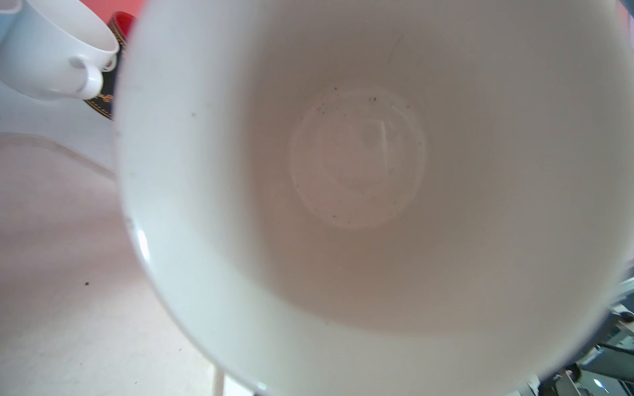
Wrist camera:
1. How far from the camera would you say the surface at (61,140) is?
~262 mm
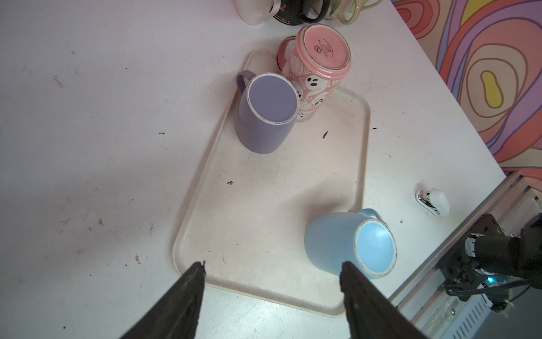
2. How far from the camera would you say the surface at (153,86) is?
~304 mm
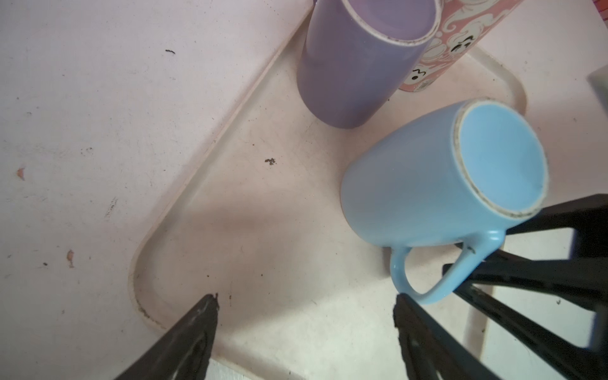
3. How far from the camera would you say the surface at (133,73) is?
~173 mm
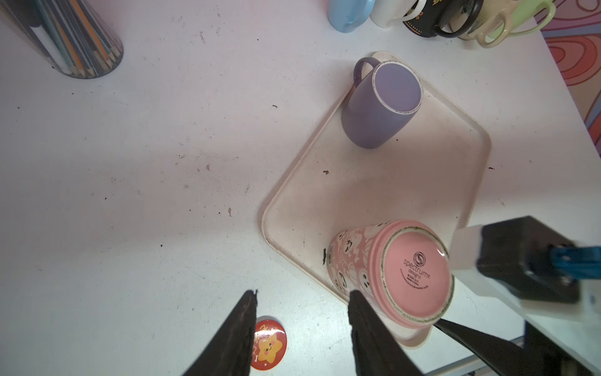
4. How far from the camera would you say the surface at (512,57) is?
~480 mm
